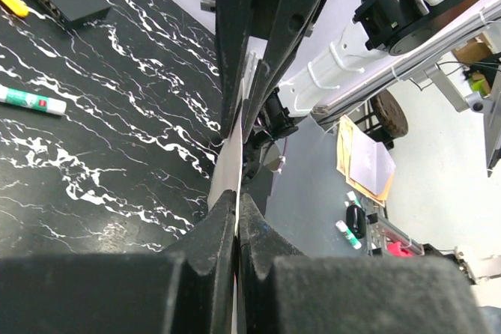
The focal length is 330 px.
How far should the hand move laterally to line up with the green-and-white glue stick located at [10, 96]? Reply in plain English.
Around 29.3 centimeters to the left.
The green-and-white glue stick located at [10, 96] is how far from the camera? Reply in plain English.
Approximately 40.9 centimeters.
